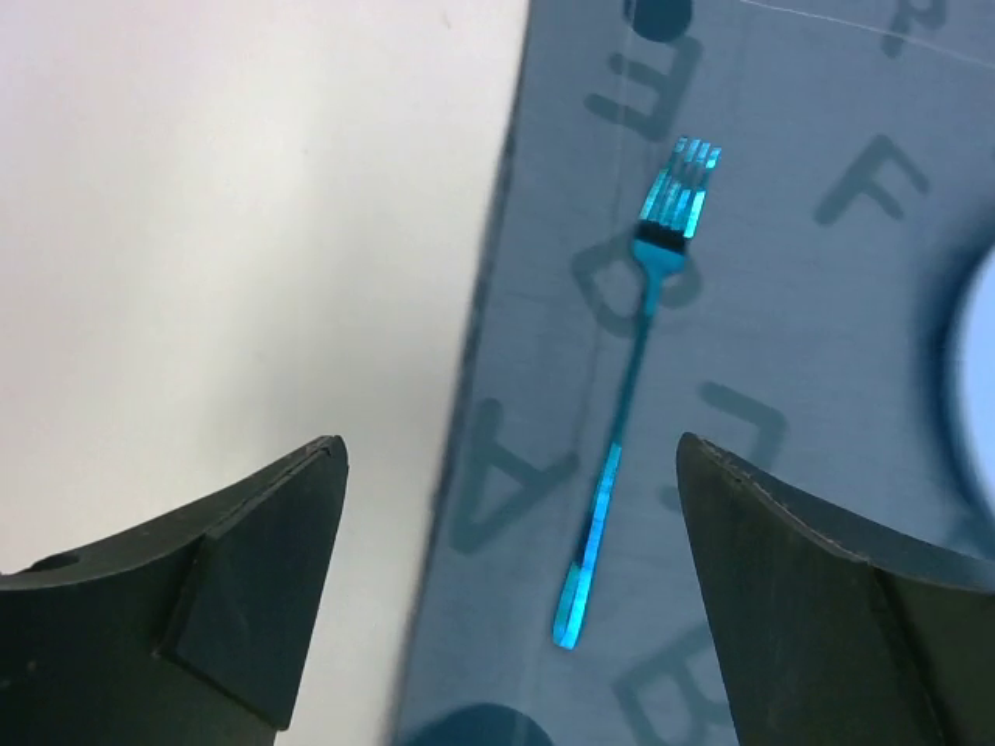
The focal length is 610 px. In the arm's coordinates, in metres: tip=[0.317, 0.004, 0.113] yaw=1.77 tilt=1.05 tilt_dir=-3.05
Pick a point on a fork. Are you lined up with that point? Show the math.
Fork: pixel (675, 201)
Spot straight below the gripper: (468, 462)
Error right in the picture ≈ 0.088 m
Error up in the picture ≈ 0.114 m
Picture right, in the arm's axes = (cos(yaw), sin(yaw)) = (cos(1.77), sin(1.77)) = (-0.198, 0.980)
Picture up, in the arm's axes = (-sin(yaw), cos(yaw)) = (-0.980, -0.198)
Move = error right × picture right + error up × picture up = 0.088 × (-0.198, 0.980) + 0.114 × (-0.980, -0.198) = (-0.129, 0.064) m
Target = tip + move = (0.317, 0.004) + (-0.129, 0.064) = (0.188, 0.068) m
Length of the move = √((-0.129)² + 0.064²) = 0.144 m
Lined up (within 0.02 m)? 0.144 ≥ 0.02, so no
